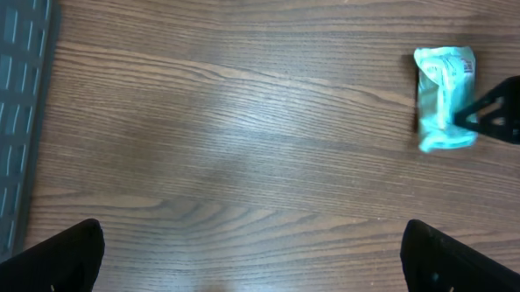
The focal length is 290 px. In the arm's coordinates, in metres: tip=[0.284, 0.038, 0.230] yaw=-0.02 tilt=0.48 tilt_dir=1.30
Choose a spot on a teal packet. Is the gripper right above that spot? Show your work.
Teal packet: pixel (446, 64)
Spot straight below the gripper: (220, 165)
Offset right in the image: about 0.262 m
Offset up in the image: about 0.122 m
Image right, in the arm's axes = (cos(yaw), sin(yaw)) = (cos(-0.02), sin(-0.02)) = (1.000, -0.020)
Image up, in the arm's axes = (-sin(yaw), cos(yaw)) = (0.020, 1.000)
Move = offset right * image right + offset up * image up = 0.262 * (1.000, -0.020) + 0.122 * (0.020, 1.000) = (0.264, 0.117) m
Target = tip + move = (0.284, 0.038) + (0.264, 0.117) = (0.548, 0.155) m
Distance to move = sqrt(0.264^2 + 0.117^2) = 0.289 m
Lined up (within 0.02 m)? 0.289 >= 0.02, so no
